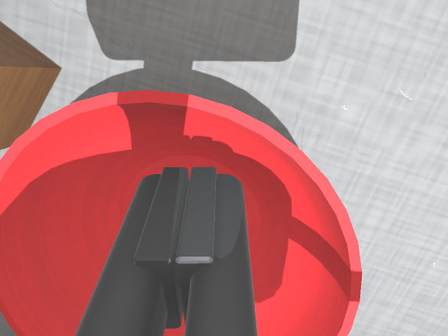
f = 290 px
Estimate the camera's range to the bowl located at (93,184). Give it in cm. Answer in JSON. Answer: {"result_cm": 11.9}
Need depth of the spot at pixel (442,186) from the camera. Give it in cm. Answer in JSON. Answer: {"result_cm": 12.1}
What's the distance from my viewpoint to the spot at pixel (387,65) in cm? Answer in JSON. Answer: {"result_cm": 10.8}
How far away does the spot at pixel (355,135) sit from the point where this was shot in cm? Answer in JSON. Answer: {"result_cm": 11.7}
What's the camera's distance to the spot at pixel (401,130) in cm? Answer in JSON. Answer: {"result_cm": 11.5}
How far into the scene is the spot at pixel (54,203), counting from the camera in cm? Answer in JSON. Answer: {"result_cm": 11.1}
